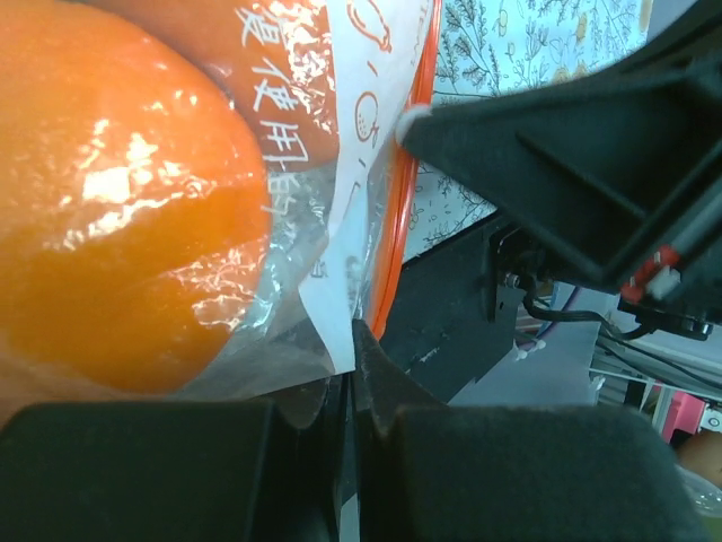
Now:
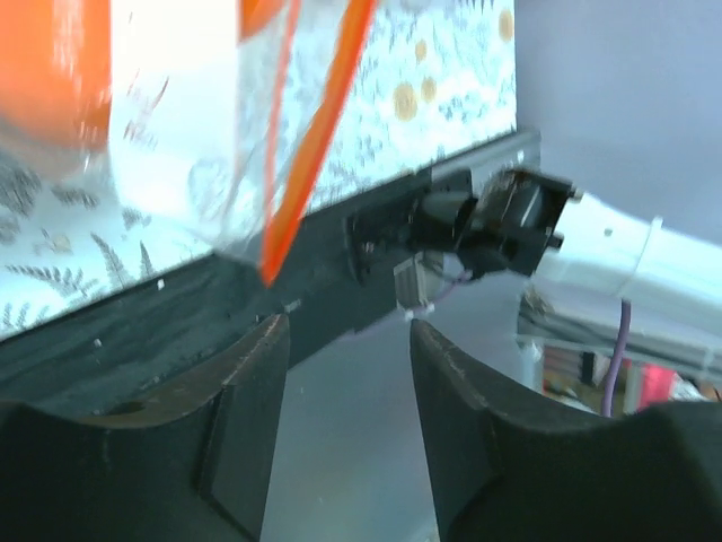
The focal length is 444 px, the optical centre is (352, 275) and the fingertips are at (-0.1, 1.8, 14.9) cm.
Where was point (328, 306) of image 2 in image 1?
[458, 351]
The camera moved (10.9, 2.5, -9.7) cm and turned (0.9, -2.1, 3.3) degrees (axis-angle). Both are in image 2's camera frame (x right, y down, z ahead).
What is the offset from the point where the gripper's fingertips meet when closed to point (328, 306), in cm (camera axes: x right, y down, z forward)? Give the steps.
In image 1: (458, 351)
Lens distortion: small
Corrected for the turn = (458, 351) rotated by (-0.9, 2.1, -3.3) degrees = (480, 352)
Shift in x = 480 - 328 = 152 px
Pixels from centre = 480 - 352 = 128 px
Depth = (focal length * move right - pixels from centre * move ahead) / shift = (444 * 10.9 - 128 * (-9.7)) / 152 = (4839.6 - (-1241.6)) / 152 = 6081.2 / 152 = 40.0 cm
Right of the camera = (x - centre x) * depth / focal length = (328 - 352) * 40.0 / 444 = -2.2 cm
Down from the camera = (y - centre y) * depth / focal length = (306 - 275) * 40.0 / 444 = 2.8 cm
Offset = (right, down, depth) - fingertips = (-2.2, 2.8, 40.0) - (-0.1, 1.8, 14.9) = (-2.1, 1.0, 25.1) cm
Would closing now pinch that exact spot? no
